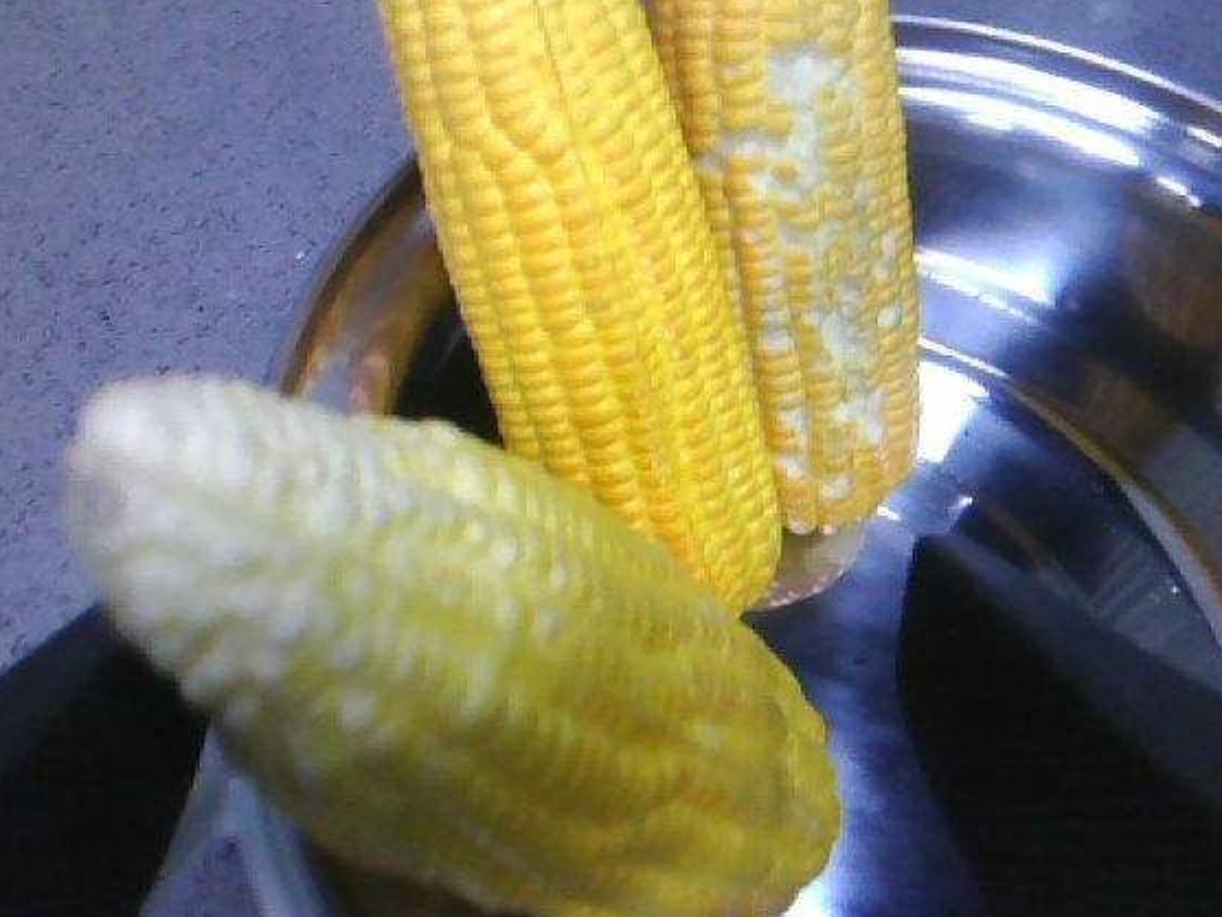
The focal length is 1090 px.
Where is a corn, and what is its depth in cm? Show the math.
Pixel: (483, 685)
Edges: (355, 859), (532, 464)
Apparent span = √((532 − 355)² + (859 − 464)²) = 433 px
Physical span ≈ 4.2 cm
Depth = focal length × physical span / apparent span = 1090 × 4.2 / 433 = 10.6 cm
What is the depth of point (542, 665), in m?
0.103
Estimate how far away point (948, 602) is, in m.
0.108
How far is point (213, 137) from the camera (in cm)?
42.2
